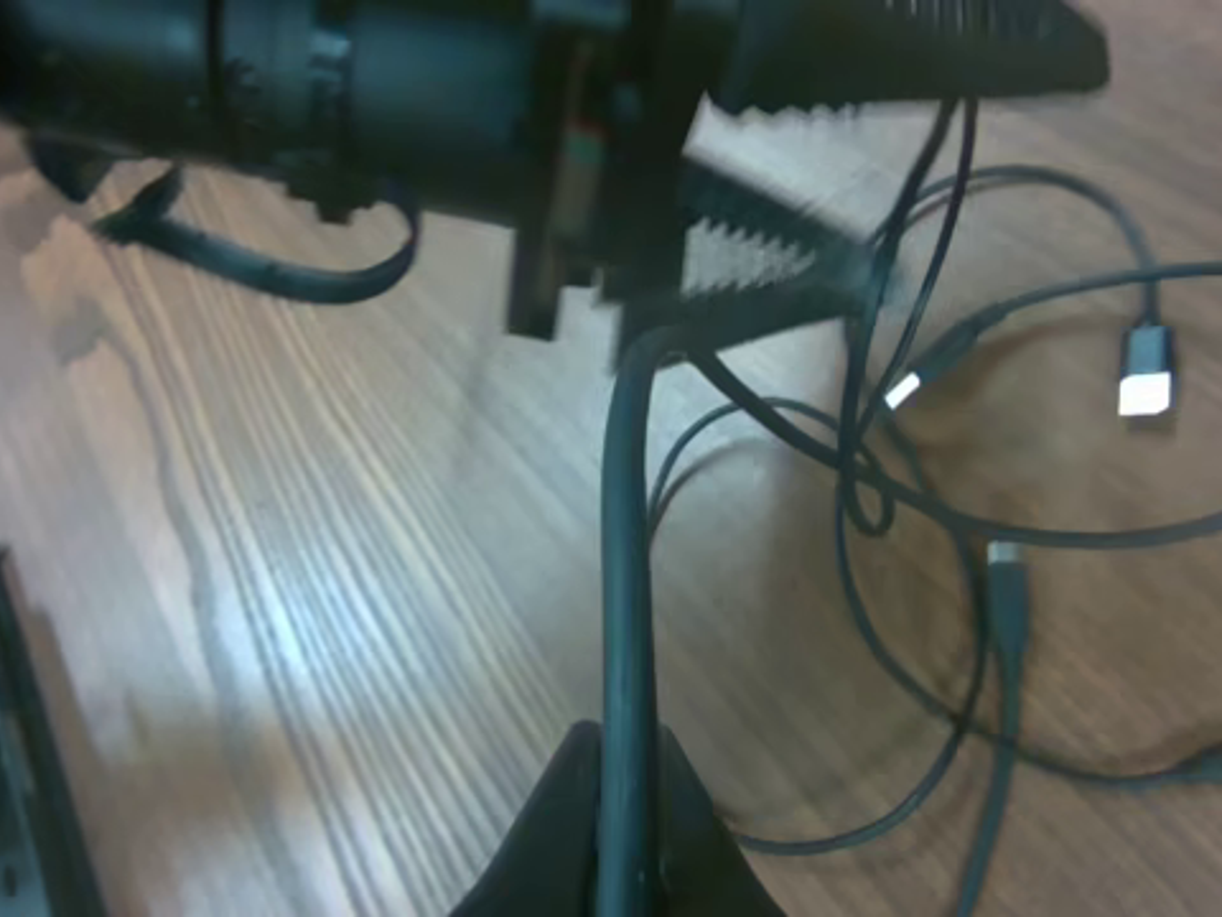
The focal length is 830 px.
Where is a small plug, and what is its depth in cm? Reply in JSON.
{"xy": [1149, 340], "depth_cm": 26.1}
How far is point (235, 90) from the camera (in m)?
0.145
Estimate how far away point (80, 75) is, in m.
0.145
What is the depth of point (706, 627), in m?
0.293
